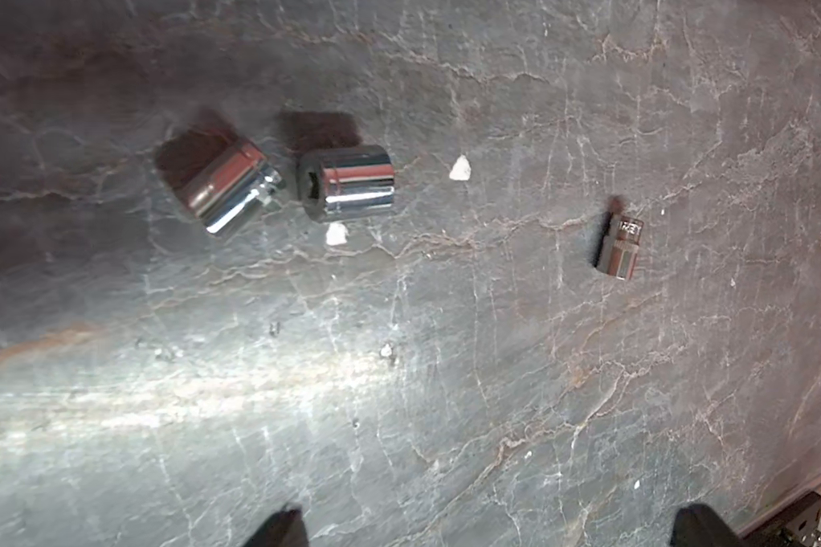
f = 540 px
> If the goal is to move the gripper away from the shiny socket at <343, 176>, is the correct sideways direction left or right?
Right.
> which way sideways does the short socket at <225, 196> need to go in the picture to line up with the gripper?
Right.
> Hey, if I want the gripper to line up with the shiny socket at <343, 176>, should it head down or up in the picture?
Up.
